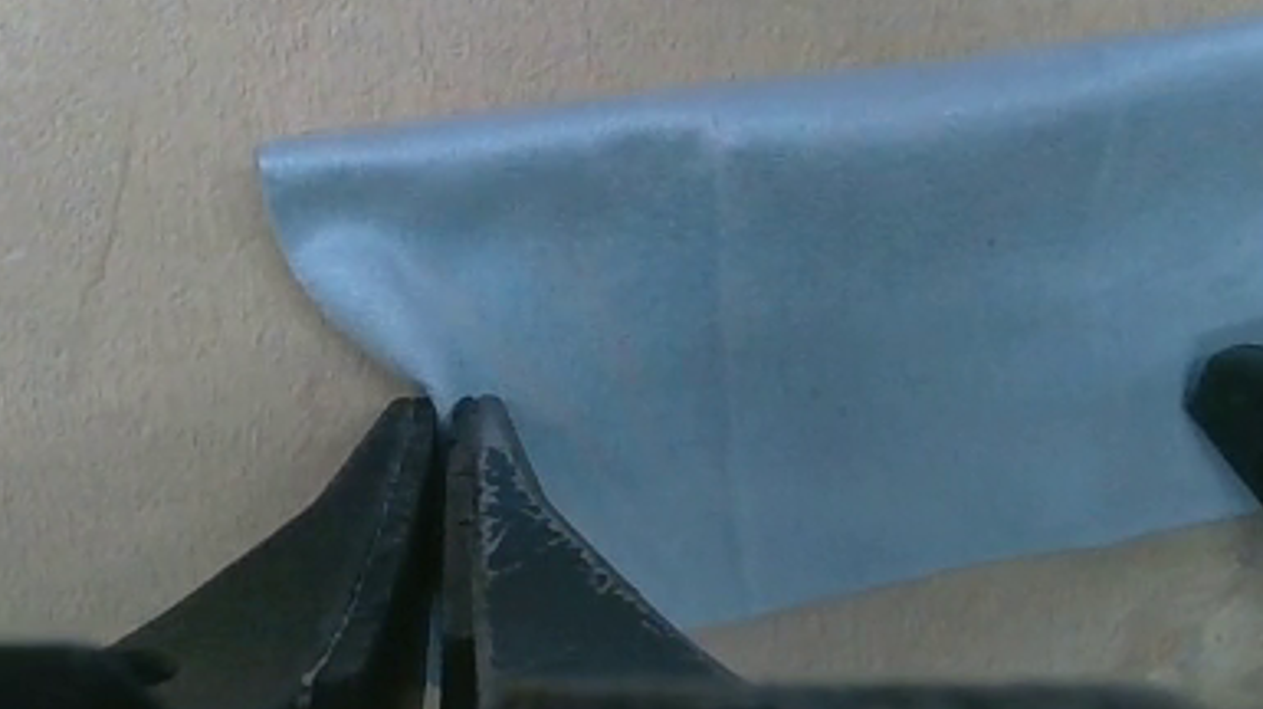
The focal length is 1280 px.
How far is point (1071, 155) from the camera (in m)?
0.158
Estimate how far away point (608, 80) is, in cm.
15.0
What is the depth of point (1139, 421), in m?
0.168
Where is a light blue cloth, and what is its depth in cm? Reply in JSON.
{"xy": [851, 329], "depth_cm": 15.9}
